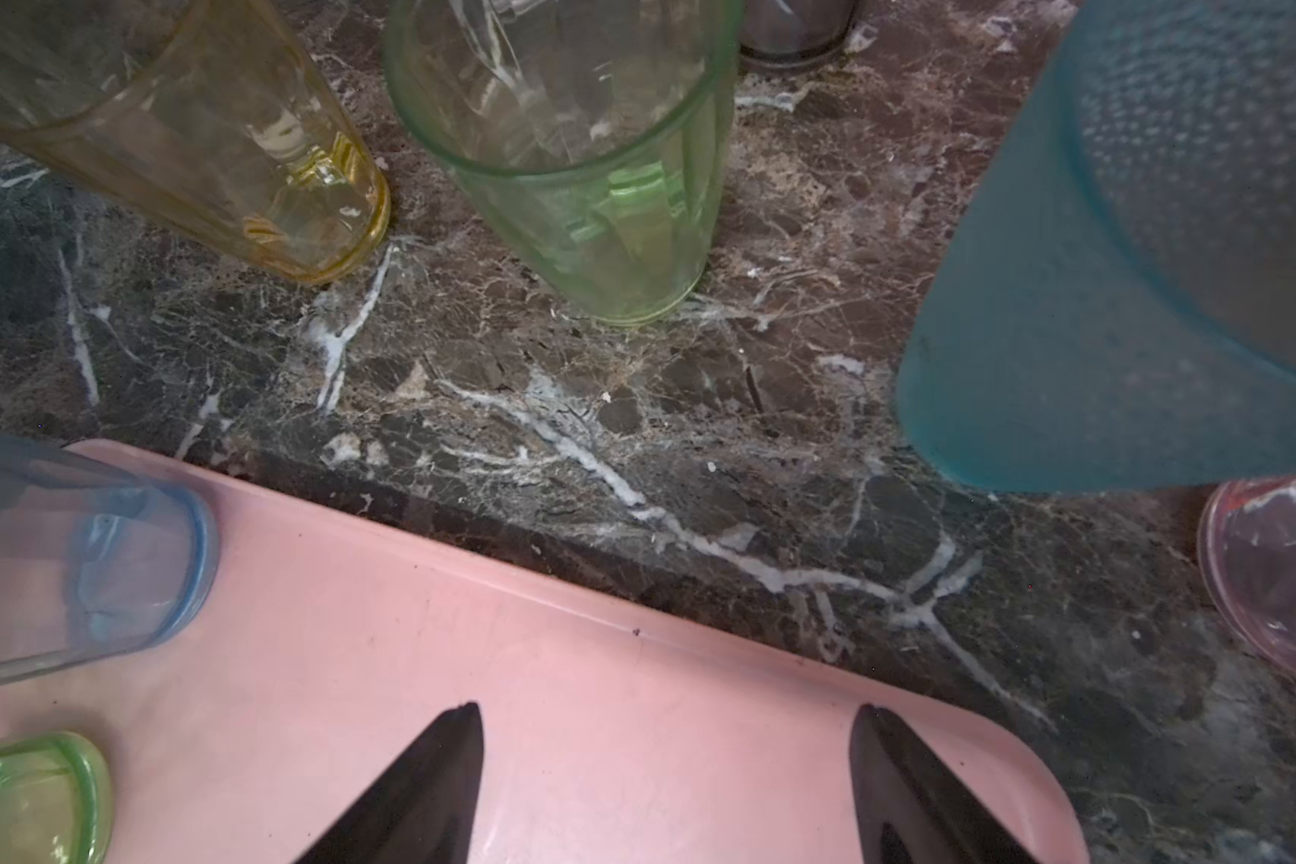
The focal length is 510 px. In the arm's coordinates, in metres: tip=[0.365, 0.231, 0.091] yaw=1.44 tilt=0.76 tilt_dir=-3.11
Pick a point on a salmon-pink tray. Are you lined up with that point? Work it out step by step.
Salmon-pink tray: pixel (665, 769)
Going straight down, the gripper lands at: (691, 679)
Offset right in the picture ≈ -0.009 m
Offset up in the picture ≈ -0.024 m
Picture right, in the arm's axes = (cos(yaw), sin(yaw)) = (cos(1.44), sin(1.44)) = (0.130, 0.991)
Picture up, in the arm's axes = (-sin(yaw), cos(yaw)) = (-0.991, 0.130)
Move = offset right * picture right + offset up * picture up = -0.009 * (0.130, 0.991) + (-0.024) * (-0.991, 0.130) = (0.023, -0.012) m
Target = tip + move = (0.365, 0.231) + (0.023, -0.012) = (0.388, 0.219) m
Distance to move = sqrt(0.023^2 + (-0.012)^2) = 0.026 m
Lined up (within 0.02 m)? 0.026 >= 0.02, so no
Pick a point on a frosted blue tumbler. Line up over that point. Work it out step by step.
Frosted blue tumbler: pixel (78, 551)
Going straight down, the gripper lands at: (691, 679)
Offset right in the picture ≈ -0.177 m
Offset up in the picture ≈ 0.037 m
Picture right, in the arm's axes = (cos(yaw), sin(yaw)) = (cos(1.44), sin(1.44)) = (0.130, 0.991)
Picture up, in the arm's axes = (-sin(yaw), cos(yaw)) = (-0.991, 0.130)
Move = offset right * picture right + offset up * picture up = -0.177 * (0.130, 0.991) + 0.037 * (-0.991, 0.130) = (-0.060, -0.171) m
Target = tip + move = (0.365, 0.231) + (-0.060, -0.171) = (0.305, 0.060) m
Distance to move = sqrt((-0.060)^2 + (-0.171)^2) = 0.181 m
Lined up before moving (within 0.02 m)? 0.181 >= 0.02, so no
